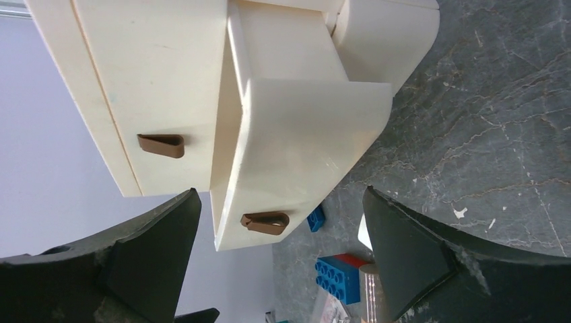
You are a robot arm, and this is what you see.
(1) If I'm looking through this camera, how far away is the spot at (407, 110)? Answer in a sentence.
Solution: The camera is 245 millimetres from the spot at (407, 110).
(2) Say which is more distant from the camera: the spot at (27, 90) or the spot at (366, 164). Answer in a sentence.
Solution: The spot at (27, 90) is further.
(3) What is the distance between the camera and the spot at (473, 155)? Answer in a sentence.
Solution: The depth is 189 millimetres.
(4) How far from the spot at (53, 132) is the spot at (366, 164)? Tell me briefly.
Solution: Somewhere around 642 millimetres.
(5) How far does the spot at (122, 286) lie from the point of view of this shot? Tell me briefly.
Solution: About 79 millimetres.
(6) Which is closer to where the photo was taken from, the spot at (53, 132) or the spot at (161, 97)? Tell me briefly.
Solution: The spot at (161, 97), by the look of it.
